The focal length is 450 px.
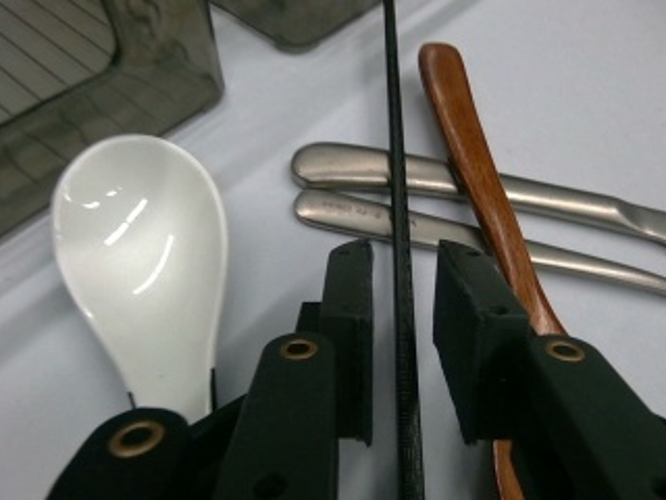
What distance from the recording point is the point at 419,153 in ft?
0.523

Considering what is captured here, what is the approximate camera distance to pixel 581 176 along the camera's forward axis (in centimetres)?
15.7

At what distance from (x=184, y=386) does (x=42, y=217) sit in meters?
0.076

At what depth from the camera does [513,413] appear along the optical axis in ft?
0.237

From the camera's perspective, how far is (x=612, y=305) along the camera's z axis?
0.130 meters

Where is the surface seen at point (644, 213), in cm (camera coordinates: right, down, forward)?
(10.4, -1.2, 14.4)

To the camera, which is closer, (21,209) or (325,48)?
(21,209)

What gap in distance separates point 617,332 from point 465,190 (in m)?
0.061

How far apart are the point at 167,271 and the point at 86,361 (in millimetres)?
30

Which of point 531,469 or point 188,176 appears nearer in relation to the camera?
point 531,469

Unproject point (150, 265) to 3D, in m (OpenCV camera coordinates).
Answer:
(-0.047, 0.004, 0.122)

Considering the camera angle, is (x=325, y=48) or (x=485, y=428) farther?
(x=325, y=48)

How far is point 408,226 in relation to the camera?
0.138 m

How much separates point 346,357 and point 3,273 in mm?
110

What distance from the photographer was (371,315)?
0.255 ft

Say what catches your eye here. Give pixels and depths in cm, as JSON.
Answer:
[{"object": "thin black chopstick", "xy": [394, 126], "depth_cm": 15.9}, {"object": "wooden spoon", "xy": [465, 134], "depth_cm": 14.6}]

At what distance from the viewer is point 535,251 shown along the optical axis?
5.28 inches

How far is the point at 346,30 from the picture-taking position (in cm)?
19.4
